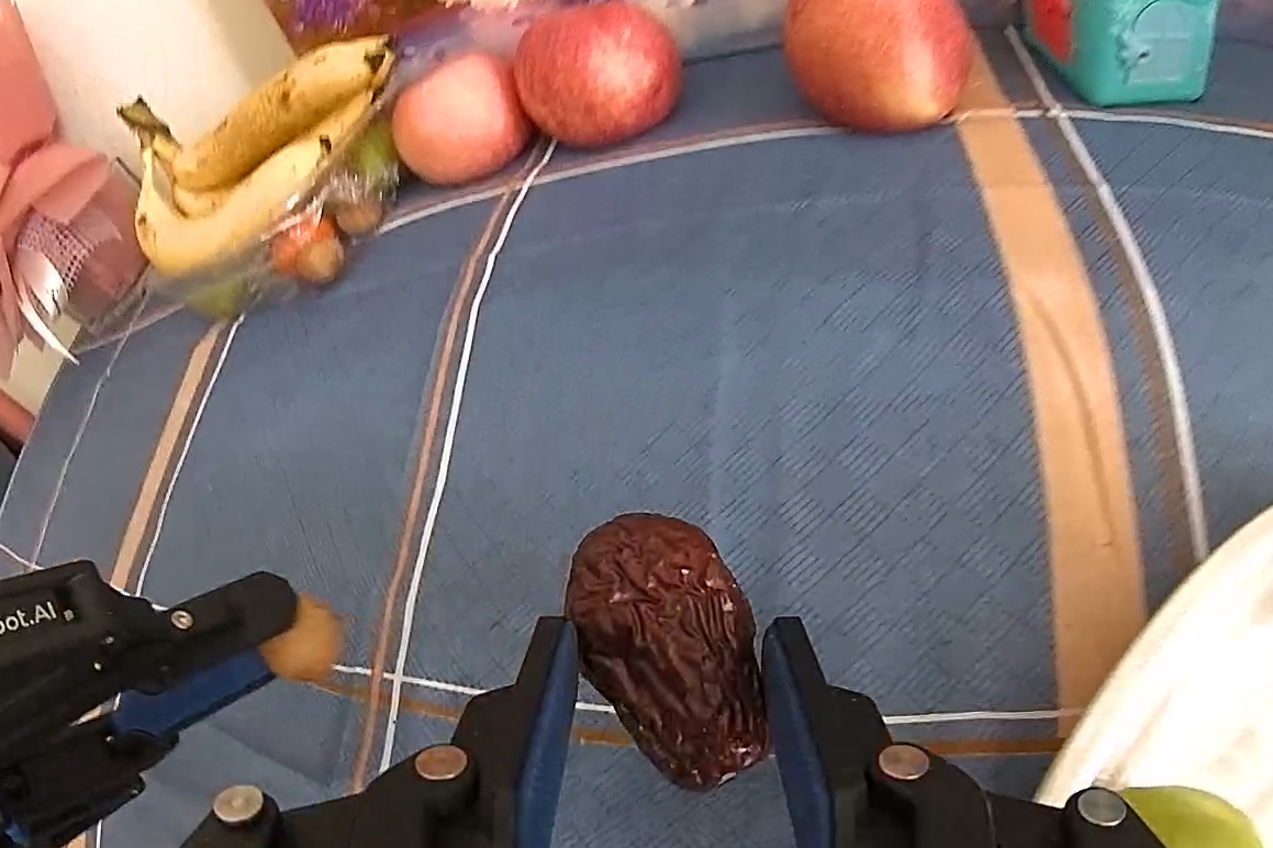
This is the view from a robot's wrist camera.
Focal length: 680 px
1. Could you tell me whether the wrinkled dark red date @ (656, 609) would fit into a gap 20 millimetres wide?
No
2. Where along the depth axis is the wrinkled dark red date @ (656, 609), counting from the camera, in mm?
Looks like 116 millimetres.
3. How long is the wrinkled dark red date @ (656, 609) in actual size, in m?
My estimate is 0.052 metres.
